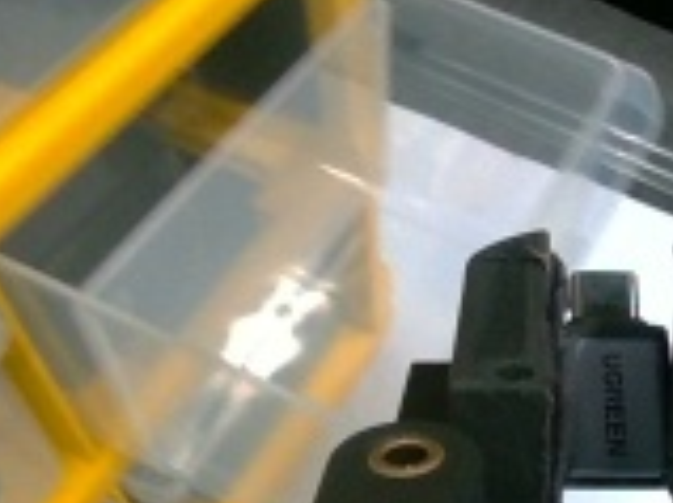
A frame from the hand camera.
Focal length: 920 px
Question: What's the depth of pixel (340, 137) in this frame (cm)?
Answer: 25.8 centimetres

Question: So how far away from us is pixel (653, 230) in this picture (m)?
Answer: 0.434 metres

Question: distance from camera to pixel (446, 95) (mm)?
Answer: 260 millimetres

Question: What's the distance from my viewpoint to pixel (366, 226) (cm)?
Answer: 31.0 centimetres

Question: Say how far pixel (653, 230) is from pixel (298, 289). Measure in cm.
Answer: 22.5 centimetres

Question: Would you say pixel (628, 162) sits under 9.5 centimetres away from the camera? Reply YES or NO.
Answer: NO

